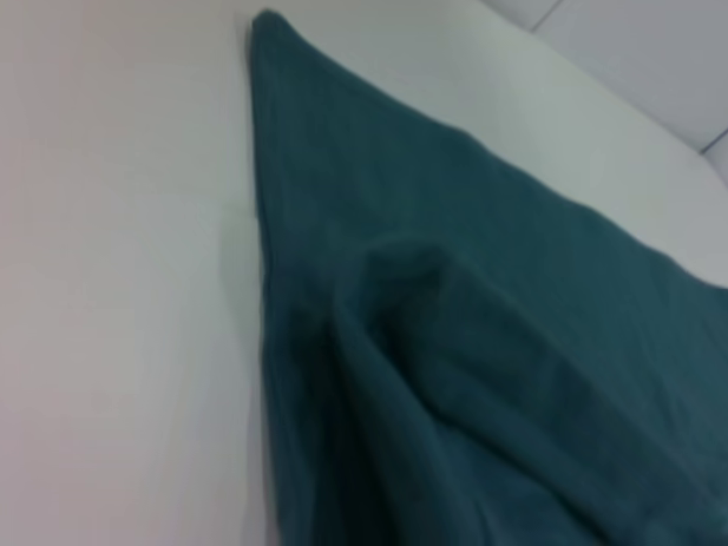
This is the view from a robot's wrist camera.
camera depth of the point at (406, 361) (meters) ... 0.313
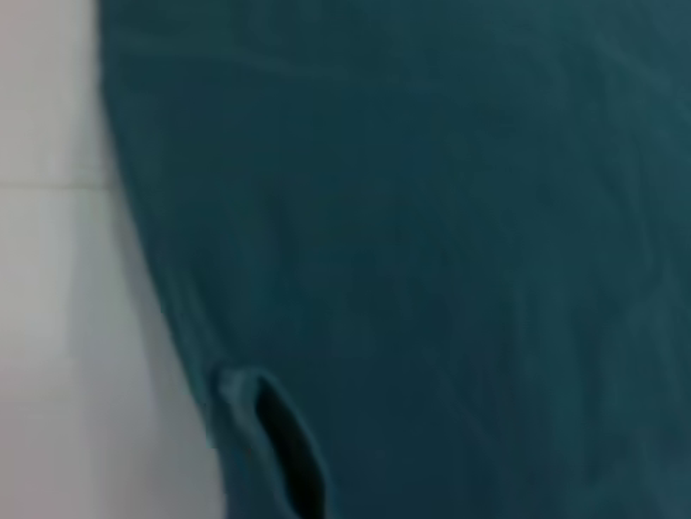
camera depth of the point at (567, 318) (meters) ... 0.376
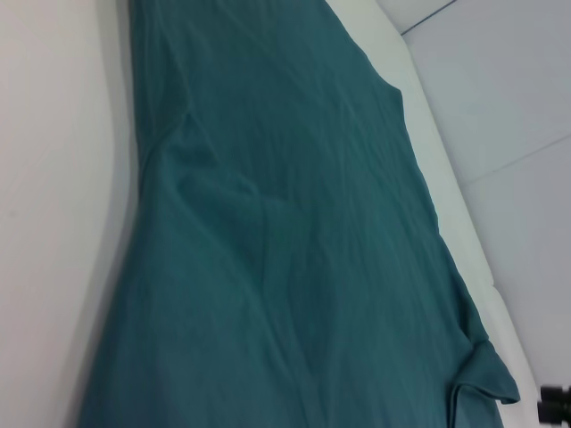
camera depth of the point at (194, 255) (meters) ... 0.262
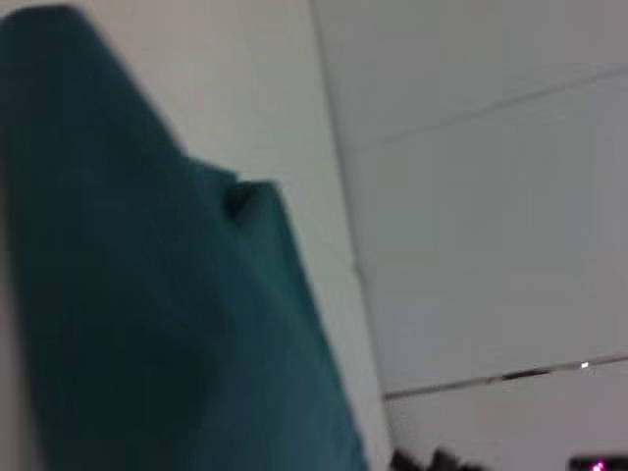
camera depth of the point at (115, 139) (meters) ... 0.256
